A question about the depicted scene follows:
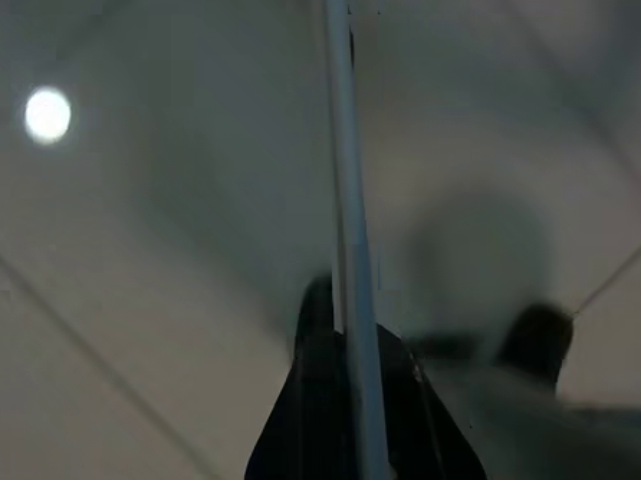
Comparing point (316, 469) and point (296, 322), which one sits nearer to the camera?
point (316, 469)

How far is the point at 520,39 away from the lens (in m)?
0.679

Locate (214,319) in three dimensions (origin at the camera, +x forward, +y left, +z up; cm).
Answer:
(64.5, 11.7, -8.8)

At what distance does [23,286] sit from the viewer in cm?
62.1

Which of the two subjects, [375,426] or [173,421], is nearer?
[375,426]

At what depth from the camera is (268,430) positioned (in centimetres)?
7.6

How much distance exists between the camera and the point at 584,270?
0.701 m

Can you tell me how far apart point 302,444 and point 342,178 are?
0.039 metres

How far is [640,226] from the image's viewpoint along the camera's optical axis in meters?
0.708

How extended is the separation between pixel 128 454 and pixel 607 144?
65.1 centimetres

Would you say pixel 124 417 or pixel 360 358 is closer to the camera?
pixel 360 358

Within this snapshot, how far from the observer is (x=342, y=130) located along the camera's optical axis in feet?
0.292

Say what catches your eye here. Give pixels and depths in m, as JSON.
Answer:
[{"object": "thin white sheet", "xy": [344, 181], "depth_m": 0.089}]

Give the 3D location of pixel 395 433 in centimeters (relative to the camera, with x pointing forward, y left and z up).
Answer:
(7.5, -1.0, -2.5)

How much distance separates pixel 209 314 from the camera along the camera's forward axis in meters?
0.644

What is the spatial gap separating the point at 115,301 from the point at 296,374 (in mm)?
595

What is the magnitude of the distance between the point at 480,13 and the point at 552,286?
0.318 meters

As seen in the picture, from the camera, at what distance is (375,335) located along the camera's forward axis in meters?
0.082
